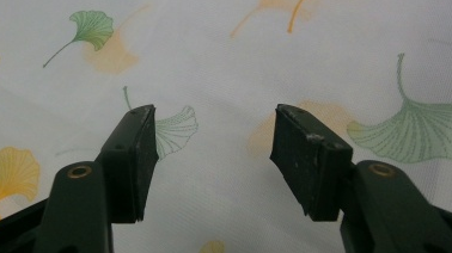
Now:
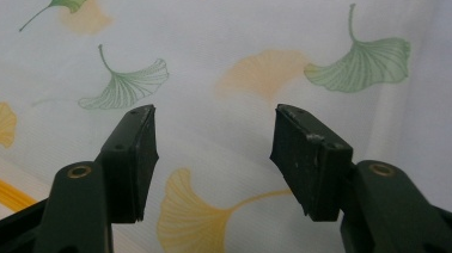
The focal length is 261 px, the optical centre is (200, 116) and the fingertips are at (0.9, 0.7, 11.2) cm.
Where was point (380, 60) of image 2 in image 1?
[440, 129]
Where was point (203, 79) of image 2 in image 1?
[235, 132]
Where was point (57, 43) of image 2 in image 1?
[81, 83]
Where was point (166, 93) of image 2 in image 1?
[195, 145]
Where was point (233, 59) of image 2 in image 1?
[267, 109]
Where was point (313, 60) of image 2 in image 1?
[358, 117]
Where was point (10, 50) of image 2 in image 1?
[33, 88]
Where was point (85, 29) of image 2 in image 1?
[110, 68]
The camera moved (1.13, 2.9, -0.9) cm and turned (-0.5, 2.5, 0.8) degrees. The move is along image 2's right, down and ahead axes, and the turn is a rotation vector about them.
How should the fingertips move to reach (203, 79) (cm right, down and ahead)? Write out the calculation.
Same point in image 1: (235, 132)
Lens distortion: small
Corrected for the turn = (235, 132) rotated by (0.5, -2.5, -0.8) degrees = (224, 129)
Disparity in y = 129 - 79 = 50 px
Pixels from centre = 129 - 116 = 13 px
Depth = (focal length * move down - pixels from centre * move ahead) / disparity = (261 * 2.9 - 13 * (-0.9)) / 50 = (756.9 - (-11.7)) / 50 = 768.6 / 50 = 15.4 cm
Right of the camera = (x - centre x) * depth / focal length = (203 - 200) * 15.4 / 261 = 0.2 cm
Down from the camera = (y - centre y) * depth / focal length = (79 - 116) * 15.4 / 261 = -2.2 cm
Offset = (right, down, depth) - fingertips = (0.2, -2.2, 15.4) - (0.9, 0.7, 11.2) = (-0.7, -2.9, 4.2) cm
Between the fingers? no
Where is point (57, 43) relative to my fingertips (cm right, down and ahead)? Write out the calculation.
Same point in image 1: (81, 83)
Lens distortion: small
Corrected for the turn = (81, 83) rotated by (0.5, -2.5, -0.8) degrees = (66, 82)
Disparity in y = 82 - 43 = 39 px
Pixels from centre = 82 - 116 = -34 px
Depth = (focal length * move down - pixels from centre * move ahead) / disparity = (261 * 2.9 - (-34) * (-0.9)) / 39 = (756.9 - 30.6) / 39 = 726.3 / 39 = 18.6 cm
Right of the camera = (x - centre x) * depth / focal length = (57 - 200) * 18.6 / 261 = -10.2 cm
Down from the camera = (y - centre y) * depth / focal length = (43 - 116) * 18.6 / 261 = -5.2 cm
Offset = (right, down, depth) - fingertips = (-10.2, -5.2, 18.6) - (0.9, 0.7, 11.2) = (-11.1, -5.9, 7.4) cm
Between the fingers? no
